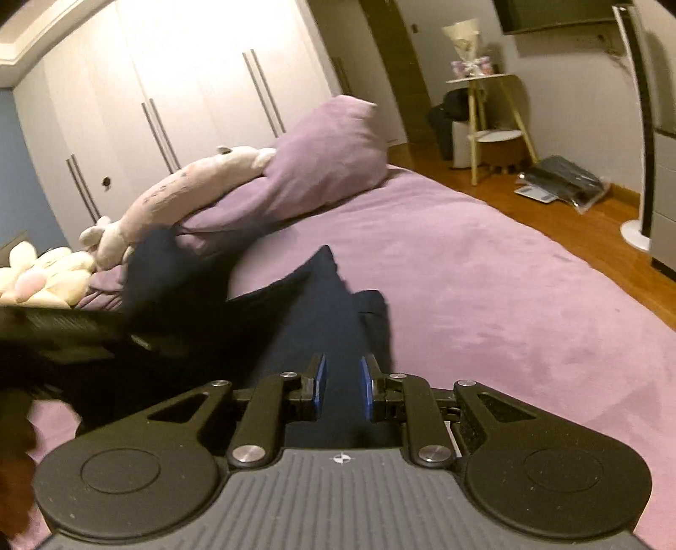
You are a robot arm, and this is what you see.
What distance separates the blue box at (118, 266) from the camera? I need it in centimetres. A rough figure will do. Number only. Not in frame
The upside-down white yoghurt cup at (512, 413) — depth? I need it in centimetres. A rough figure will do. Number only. No upside-down white yoghurt cup in this image
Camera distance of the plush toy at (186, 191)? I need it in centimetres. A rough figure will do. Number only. 76
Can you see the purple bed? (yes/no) Yes
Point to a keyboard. Keyboard not found
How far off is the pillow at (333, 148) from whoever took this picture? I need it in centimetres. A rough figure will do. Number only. 69
